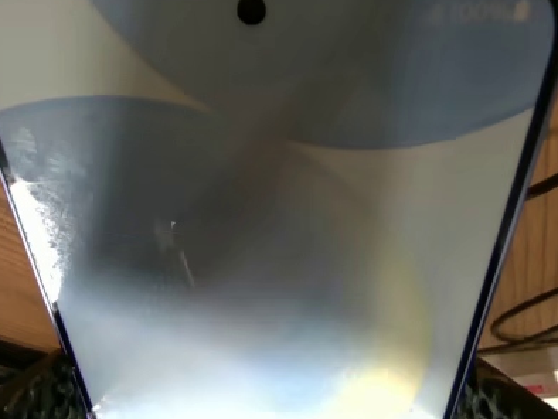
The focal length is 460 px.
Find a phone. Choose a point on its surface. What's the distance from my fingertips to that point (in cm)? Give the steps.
Where the fingertips would meet: pixel (271, 377), depth ~ 9.5 cm
Phone: pixel (264, 121), depth ~ 6.5 cm
Forward = object depth - fingertip depth = 6.5 - 9.5 = -3.0 cm
Right of the fingertips ~ -0.1 cm
Down from the fingertips ~ -4.7 cm
Total distance = sqrt(forward**2 + right**2 + down**2) = sqrt((-3.0)**2 + (-0.1)**2 + (-4.7)**2) = 5.6 cm
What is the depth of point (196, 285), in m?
0.079
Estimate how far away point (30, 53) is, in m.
0.061
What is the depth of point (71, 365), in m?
0.086
